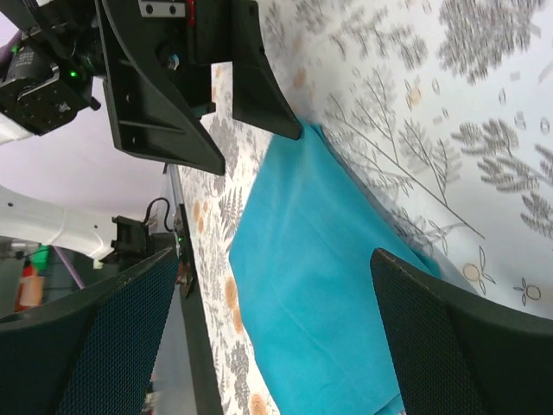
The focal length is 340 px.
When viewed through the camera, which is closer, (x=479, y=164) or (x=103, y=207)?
(x=479, y=164)

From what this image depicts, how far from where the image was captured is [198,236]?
1.946ft

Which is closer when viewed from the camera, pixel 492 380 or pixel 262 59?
pixel 492 380

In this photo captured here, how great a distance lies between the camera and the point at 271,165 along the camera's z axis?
31.6 centimetres

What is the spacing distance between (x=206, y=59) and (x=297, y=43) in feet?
0.34

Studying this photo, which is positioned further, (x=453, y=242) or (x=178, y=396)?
(x=178, y=396)

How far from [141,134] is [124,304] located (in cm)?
17.4

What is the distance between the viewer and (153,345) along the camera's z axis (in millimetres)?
120

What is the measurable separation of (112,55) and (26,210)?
38.4 cm

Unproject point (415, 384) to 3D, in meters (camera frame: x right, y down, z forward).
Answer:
(0.042, 0.053, 0.103)

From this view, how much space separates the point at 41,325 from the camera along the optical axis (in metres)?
0.07

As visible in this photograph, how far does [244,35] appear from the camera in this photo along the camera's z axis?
10.86 inches

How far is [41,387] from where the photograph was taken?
65 millimetres

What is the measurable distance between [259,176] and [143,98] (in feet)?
0.45

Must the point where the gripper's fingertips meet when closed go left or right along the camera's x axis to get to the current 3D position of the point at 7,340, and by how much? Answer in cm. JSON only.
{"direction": "left", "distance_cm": 4.4}

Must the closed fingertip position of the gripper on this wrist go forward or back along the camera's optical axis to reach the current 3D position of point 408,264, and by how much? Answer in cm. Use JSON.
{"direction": "back", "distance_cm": 2.7}

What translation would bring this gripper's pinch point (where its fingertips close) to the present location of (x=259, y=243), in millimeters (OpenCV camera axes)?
(-15, 12, 180)

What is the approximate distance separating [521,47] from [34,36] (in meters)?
0.33

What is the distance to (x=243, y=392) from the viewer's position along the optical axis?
1.295 feet

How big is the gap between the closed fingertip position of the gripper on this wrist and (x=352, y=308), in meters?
0.09

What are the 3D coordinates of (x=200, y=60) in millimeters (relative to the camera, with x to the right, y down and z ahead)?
(-61, -122, 273)

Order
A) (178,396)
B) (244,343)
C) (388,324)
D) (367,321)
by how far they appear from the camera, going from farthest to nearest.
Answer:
(178,396)
(244,343)
(367,321)
(388,324)

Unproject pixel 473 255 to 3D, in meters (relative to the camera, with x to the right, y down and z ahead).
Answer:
(0.097, 0.022, 0.167)

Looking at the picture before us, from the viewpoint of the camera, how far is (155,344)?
4.82 inches

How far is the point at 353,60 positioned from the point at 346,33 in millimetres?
28

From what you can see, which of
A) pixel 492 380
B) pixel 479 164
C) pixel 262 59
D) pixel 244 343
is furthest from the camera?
pixel 244 343

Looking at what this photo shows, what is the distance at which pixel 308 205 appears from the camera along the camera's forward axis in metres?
0.26
